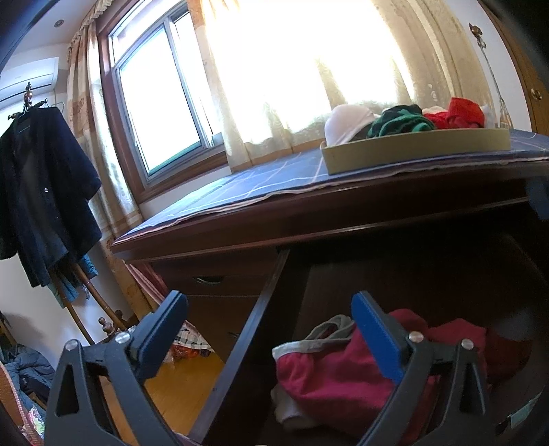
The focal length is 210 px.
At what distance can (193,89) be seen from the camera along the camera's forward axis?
82.7 centimetres

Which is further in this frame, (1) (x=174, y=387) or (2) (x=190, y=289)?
(1) (x=174, y=387)

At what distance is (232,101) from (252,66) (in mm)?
163

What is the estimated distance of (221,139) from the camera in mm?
914

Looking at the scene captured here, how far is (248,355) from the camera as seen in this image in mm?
141

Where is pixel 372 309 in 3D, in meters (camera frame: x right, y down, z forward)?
(0.050, 0.036, 0.088)

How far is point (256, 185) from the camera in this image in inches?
12.45

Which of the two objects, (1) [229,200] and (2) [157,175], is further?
(2) [157,175]

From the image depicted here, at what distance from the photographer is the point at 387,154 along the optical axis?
0.198 m

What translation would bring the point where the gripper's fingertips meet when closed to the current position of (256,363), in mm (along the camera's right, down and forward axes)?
(-10, 68, 16)

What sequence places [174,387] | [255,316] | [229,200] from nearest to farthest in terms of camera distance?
[255,316], [229,200], [174,387]

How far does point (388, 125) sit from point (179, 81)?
111.3 centimetres

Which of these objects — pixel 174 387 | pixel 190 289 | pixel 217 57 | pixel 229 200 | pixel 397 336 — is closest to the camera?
pixel 397 336

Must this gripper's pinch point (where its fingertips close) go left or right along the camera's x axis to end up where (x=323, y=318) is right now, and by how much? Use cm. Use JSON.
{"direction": "right", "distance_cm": 6.5}

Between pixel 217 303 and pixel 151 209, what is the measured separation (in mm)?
1072

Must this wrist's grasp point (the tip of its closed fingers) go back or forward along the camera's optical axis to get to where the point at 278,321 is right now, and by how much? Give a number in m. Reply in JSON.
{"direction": "forward", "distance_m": 0.064}

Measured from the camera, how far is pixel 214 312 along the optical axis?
0.431 metres

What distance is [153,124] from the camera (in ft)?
3.323

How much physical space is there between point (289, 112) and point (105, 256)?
1334 millimetres

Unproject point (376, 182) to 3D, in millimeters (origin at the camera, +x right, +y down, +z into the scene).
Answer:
(101, -50, 176)

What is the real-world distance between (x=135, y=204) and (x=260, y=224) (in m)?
1.300

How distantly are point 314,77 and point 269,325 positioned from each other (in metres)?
0.763

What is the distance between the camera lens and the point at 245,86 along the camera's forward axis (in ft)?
2.139

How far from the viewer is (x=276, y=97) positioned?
25.79 inches

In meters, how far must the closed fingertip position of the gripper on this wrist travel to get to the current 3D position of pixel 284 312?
0.094

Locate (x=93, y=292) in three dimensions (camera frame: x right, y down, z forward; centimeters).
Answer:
(-94.3, 31.0, 80.9)
